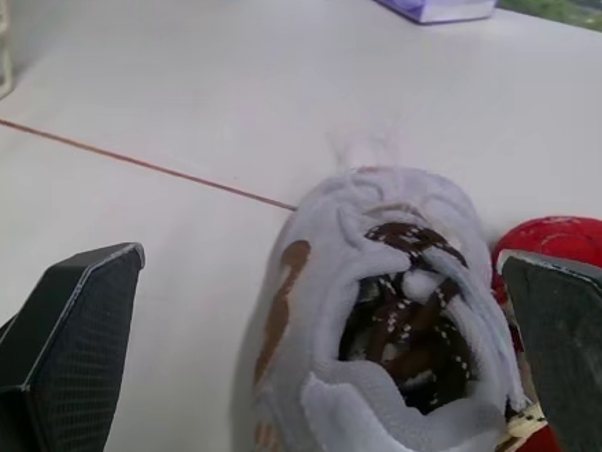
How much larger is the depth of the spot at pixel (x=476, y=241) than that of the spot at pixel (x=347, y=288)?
3.2 centimetres.
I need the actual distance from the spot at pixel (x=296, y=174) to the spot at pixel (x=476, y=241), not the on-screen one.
9.6 centimetres.
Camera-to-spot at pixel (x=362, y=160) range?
25.4 centimetres.
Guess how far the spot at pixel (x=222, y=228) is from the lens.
20.8 centimetres.
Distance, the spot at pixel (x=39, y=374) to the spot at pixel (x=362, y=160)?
20.9 centimetres.
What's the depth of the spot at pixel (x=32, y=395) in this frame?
5.7 centimetres.
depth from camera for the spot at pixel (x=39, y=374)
5.9 centimetres.
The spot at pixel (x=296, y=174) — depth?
24.0 centimetres.
